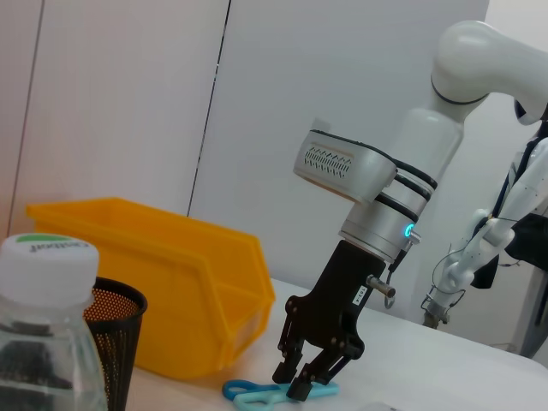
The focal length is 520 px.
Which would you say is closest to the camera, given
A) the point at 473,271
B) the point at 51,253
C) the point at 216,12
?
the point at 51,253

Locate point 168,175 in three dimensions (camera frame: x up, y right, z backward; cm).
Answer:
(5.2, -15.8, -82.3)

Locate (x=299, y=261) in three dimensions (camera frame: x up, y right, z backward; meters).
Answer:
(-0.090, 0.051, -0.869)

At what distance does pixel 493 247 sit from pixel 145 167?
141.9 cm

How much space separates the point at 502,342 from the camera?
2.435 m

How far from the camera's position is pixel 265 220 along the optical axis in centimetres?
88.2

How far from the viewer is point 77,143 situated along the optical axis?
0.601 metres

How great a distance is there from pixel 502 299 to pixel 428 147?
218.7 cm

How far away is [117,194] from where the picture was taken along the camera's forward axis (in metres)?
0.703

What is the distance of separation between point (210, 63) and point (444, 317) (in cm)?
145.3

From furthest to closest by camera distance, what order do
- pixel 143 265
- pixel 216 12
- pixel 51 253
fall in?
pixel 216 12, pixel 143 265, pixel 51 253

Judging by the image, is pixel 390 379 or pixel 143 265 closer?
pixel 143 265

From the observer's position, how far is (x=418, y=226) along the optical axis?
2.678 ft

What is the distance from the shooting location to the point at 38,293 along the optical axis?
0.163m

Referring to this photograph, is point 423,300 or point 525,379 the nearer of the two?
point 525,379

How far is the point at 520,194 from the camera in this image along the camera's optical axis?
174.4 centimetres

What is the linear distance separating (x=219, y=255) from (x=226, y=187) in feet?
1.167

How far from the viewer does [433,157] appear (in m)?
0.494

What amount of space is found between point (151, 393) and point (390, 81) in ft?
1.907

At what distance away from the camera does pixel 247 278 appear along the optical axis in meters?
0.550

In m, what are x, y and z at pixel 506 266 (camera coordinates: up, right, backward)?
(-0.264, 1.064, -2.359)

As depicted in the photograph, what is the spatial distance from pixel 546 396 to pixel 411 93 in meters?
0.450

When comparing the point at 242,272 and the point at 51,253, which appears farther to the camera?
the point at 242,272
